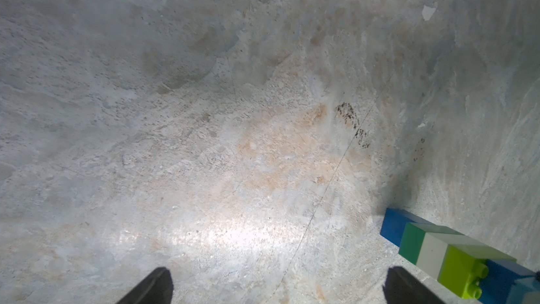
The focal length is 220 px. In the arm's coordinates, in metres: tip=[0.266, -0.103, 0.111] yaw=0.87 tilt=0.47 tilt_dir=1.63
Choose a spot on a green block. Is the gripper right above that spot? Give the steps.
Green block: pixel (415, 230)
Where the gripper would land: (237, 193)
Error right in the picture ≈ 0.161 m
Error up in the picture ≈ -0.037 m
Picture right, in the arm's axes = (cos(yaw), sin(yaw)) = (cos(0.87), sin(0.87)) = (0.645, 0.764)
Picture up, in the arm's axes = (-sin(yaw), cos(yaw)) = (-0.764, 0.645)
Move = error right × picture right + error up × picture up = 0.161 × (0.645, 0.764) + (-0.037) × (-0.764, 0.645) = (0.132, 0.099) m
Goal = tip + move = (0.266, -0.103) + (0.132, 0.099) = (0.398, -0.004) m
Length of the move = √(0.132² + 0.099²) = 0.165 m
Lined up (within 0.02 m)? 0.165 ≥ 0.02, so no
